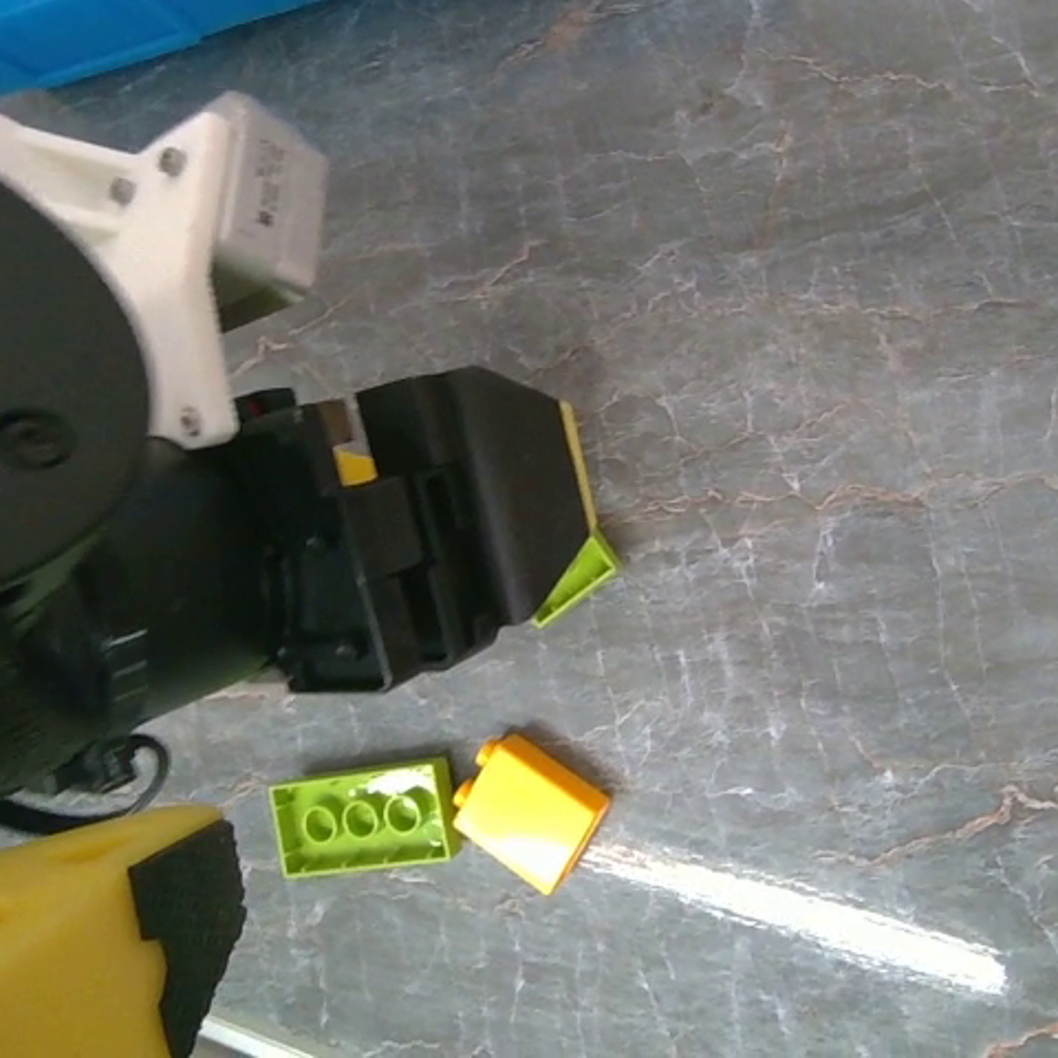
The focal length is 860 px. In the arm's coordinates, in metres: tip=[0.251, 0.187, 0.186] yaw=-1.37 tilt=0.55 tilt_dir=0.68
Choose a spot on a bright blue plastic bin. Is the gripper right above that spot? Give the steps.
Bright blue plastic bin: at (3, 45)
Spot straight below the gripper: (818, 656)
Error right in the picture ≈ -0.262 m
Error up in the picture ≈ 0.202 m
Picture right, in the arm's axes = (cos(yaw), sin(yaw)) = (cos(-1.37), sin(-1.37)) = (0.199, -0.980)
Picture up, in the arm's axes = (-sin(yaw), cos(yaw)) = (0.980, 0.199)
Move = error right × picture right + error up × picture up = -0.262 × (0.199, -0.980) + 0.202 × (0.980, 0.199) = (0.146, 0.297) m
New position = tip + move = (0.251, 0.187) + (0.146, 0.297) = (0.397, 0.484) m
Distance to move = √(0.146² + 0.297²) = 0.331 m
Lined up (within 0.02 m)? 0.331 ≥ 0.02, so no
